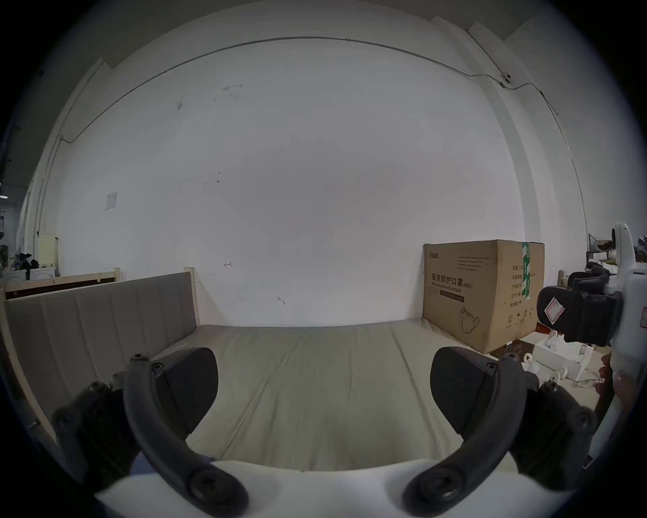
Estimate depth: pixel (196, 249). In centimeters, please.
~107.4 centimeters
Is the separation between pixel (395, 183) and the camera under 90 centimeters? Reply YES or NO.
NO
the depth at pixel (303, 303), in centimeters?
~112.7 centimeters
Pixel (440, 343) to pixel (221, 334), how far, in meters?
~1.168 meters
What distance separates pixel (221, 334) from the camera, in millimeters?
~950 millimeters
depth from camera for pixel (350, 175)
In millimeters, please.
~1119 millimeters
